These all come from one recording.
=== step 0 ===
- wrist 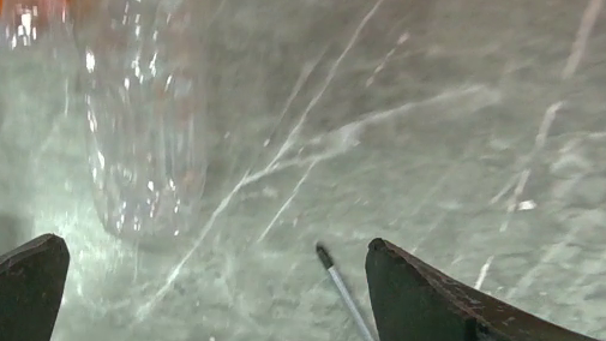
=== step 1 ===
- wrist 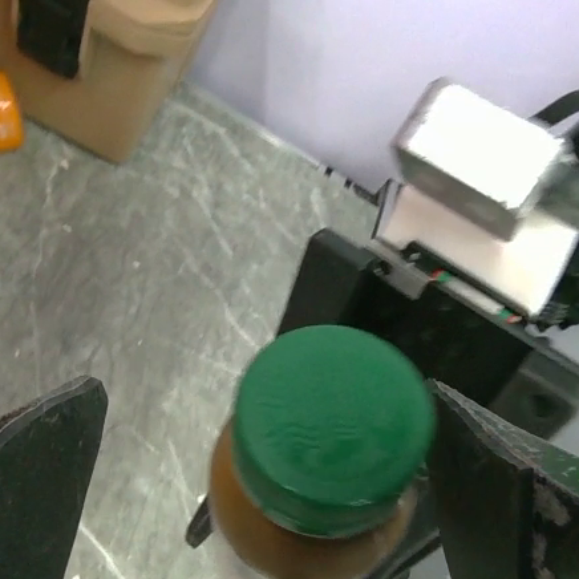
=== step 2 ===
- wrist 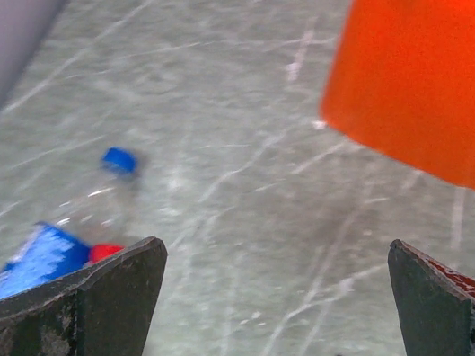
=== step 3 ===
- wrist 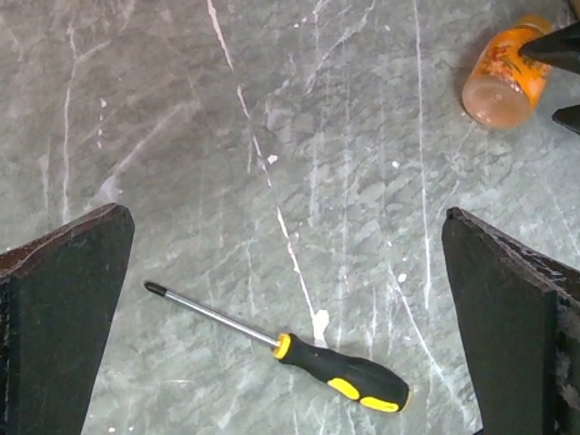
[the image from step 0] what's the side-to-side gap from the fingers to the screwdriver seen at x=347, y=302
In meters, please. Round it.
About 0.07 metres right.
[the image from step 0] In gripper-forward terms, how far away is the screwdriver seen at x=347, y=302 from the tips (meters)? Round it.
0.06 metres or so.
